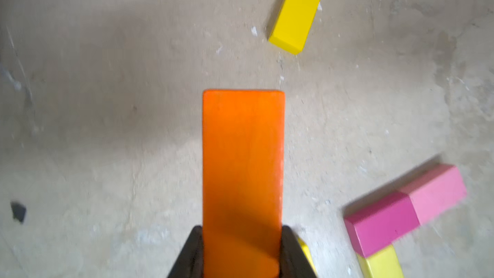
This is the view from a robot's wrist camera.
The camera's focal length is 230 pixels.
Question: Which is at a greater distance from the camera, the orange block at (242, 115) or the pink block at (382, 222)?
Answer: The pink block.

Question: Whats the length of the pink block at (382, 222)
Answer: 63 mm.

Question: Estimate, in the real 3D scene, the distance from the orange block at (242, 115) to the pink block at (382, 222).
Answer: 192 mm.

